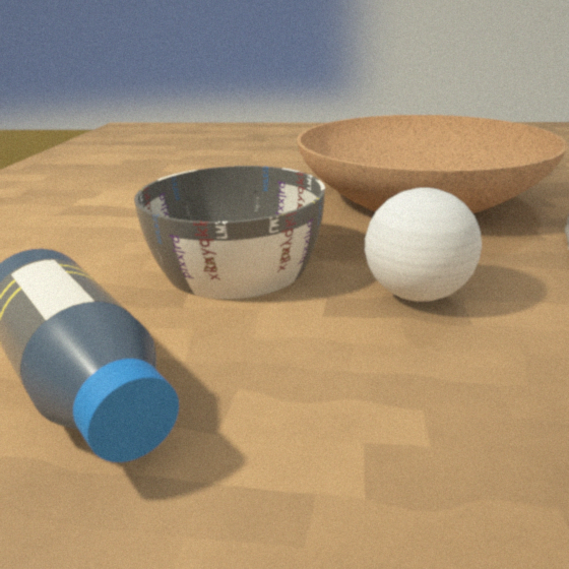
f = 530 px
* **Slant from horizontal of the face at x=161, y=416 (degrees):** 90 deg
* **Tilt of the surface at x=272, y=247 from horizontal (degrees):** 80 deg
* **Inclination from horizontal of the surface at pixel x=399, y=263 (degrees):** 89 deg
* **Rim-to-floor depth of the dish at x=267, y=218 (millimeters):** 45 millimetres
